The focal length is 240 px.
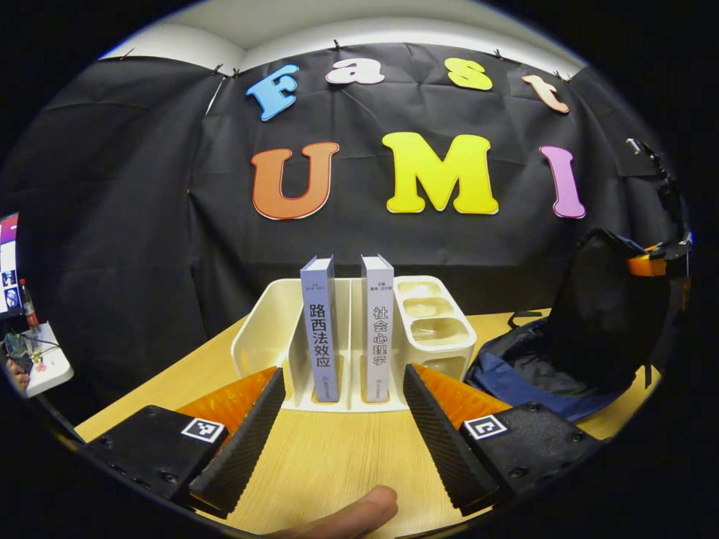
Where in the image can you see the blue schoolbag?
(538, 367)

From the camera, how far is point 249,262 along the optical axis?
0.722 metres

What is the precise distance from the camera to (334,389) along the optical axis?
328mm

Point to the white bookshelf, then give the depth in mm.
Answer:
(422,329), 330 mm

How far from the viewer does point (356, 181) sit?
666 mm

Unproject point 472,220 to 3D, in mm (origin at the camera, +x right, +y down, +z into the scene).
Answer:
(332, -162, 623)

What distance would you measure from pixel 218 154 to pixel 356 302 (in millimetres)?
797

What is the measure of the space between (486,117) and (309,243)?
30.87 inches

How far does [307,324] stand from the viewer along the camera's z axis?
29.2cm

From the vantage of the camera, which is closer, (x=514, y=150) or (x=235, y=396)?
(x=235, y=396)

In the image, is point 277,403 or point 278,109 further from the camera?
point 278,109

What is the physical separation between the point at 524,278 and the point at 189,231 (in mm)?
1178

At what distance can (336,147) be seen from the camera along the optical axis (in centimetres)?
66.3

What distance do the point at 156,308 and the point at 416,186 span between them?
3.102 ft

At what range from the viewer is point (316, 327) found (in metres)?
0.297

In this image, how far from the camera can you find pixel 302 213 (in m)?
0.692

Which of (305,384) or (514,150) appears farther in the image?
(514,150)

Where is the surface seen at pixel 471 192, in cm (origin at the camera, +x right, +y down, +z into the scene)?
(33.4, -25.9, 61.3)

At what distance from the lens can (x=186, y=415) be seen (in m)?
0.060

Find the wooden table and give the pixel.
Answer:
(328, 463)
